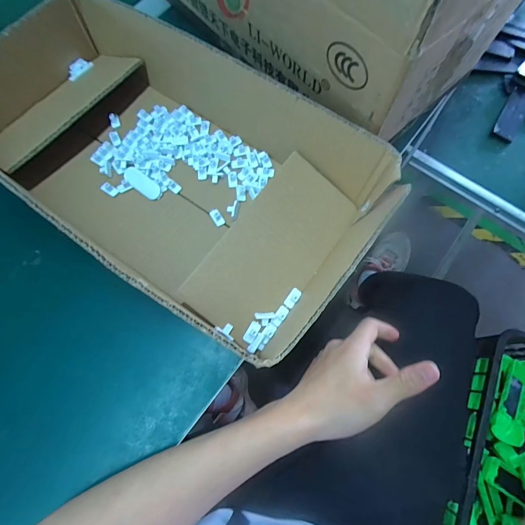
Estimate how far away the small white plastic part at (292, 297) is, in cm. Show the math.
Opposite edges: (299, 289), (286, 307)
True size ~ 2.2 cm
Size in pixels = sqrt((299 - 286)**2 + (307 - 289)**2) = 22 px
Focal length ~ 310 px
Depth = focal length * true size / size in pixels = 310 * 2.2 / 22 = 31.0 cm
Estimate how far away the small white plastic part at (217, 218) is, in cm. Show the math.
Opposite edges: (212, 209), (222, 226)
True size ~ 2.1 cm
Size in pixels = sqrt((222 - 212)**2 + (226 - 209)**2) = 20 px
Depth = focal length * true size / size in pixels = 310 * 2.1 / 20 = 32.5 cm
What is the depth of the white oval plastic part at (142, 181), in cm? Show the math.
Opposite edges: (124, 171), (160, 196)
True size ~ 5.0 cm
Size in pixels = sqrt((160 - 124)**2 + (196 - 171)**2) = 44 px
Depth = focal length * true size / size in pixels = 310 * 5.0 / 44 = 35.2 cm
